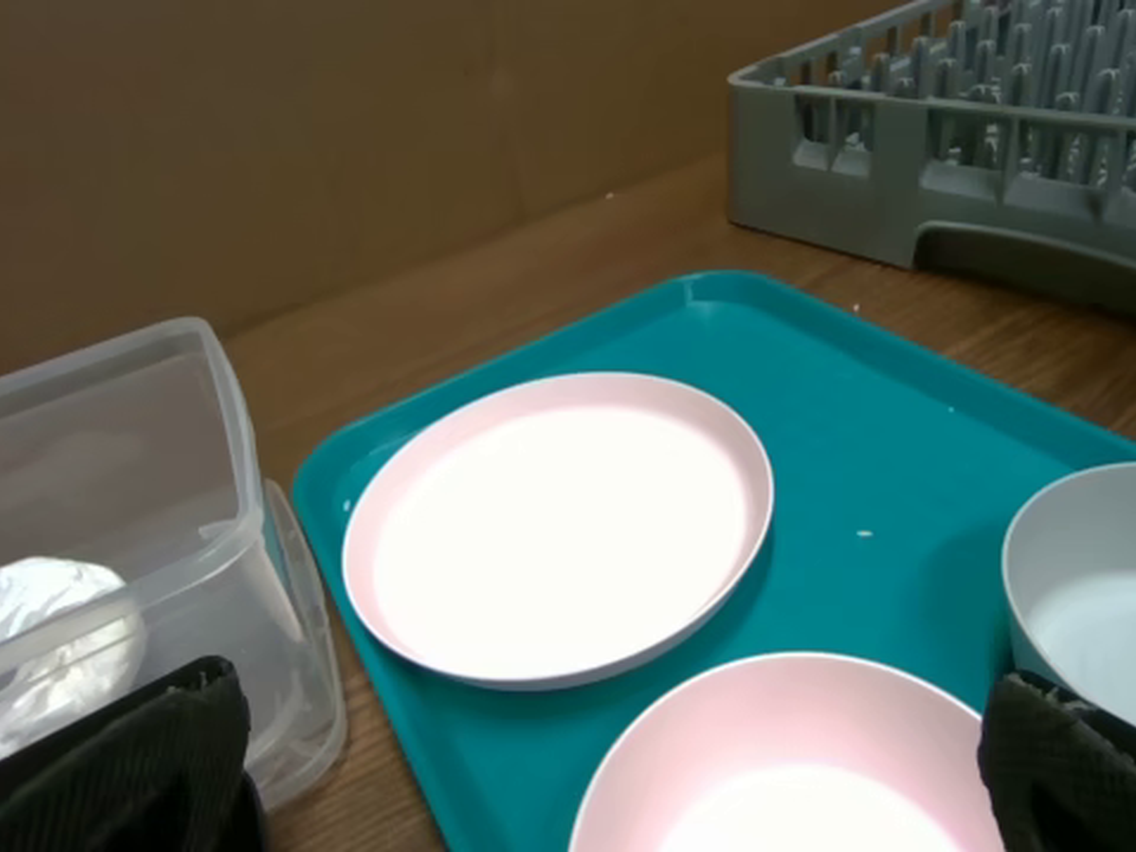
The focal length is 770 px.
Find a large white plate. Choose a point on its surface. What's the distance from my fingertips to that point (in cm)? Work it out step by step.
Where the fingertips would meet: pixel (609, 701), depth: about 9.5 cm
Large white plate: pixel (559, 521), depth: about 34.6 cm
Forward = object depth - fingertip depth = 34.6 - 9.5 = 25.1 cm
Right of the fingertips: about -2.5 cm
Down from the fingertips: about 0.8 cm
Total distance = sqrt(forward^2 + right^2 + down^2) = sqrt(25.1^2 + (-2.5)^2 + 0.8^2) = 25.2 cm
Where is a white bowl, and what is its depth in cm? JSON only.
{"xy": [801, 753], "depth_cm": 22.7}
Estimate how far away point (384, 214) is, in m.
0.597
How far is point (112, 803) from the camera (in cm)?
7.1
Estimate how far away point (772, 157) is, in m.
0.537
